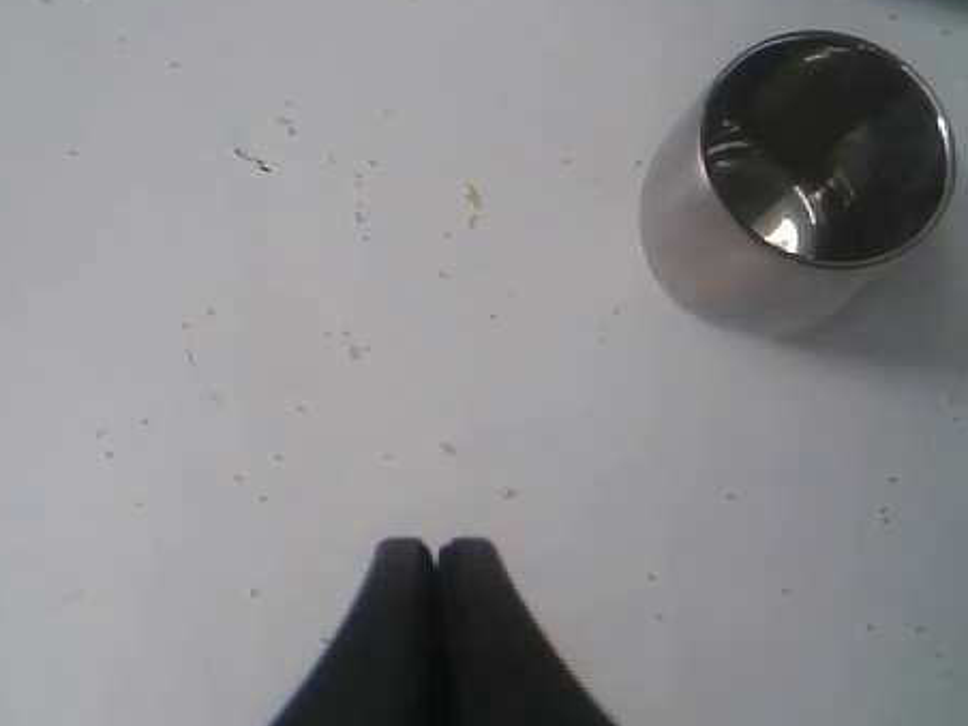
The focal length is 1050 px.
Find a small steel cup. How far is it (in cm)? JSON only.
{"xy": [804, 174], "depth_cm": 33.0}
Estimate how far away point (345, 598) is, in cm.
30.8
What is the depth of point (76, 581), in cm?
30.8
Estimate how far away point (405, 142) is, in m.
0.350
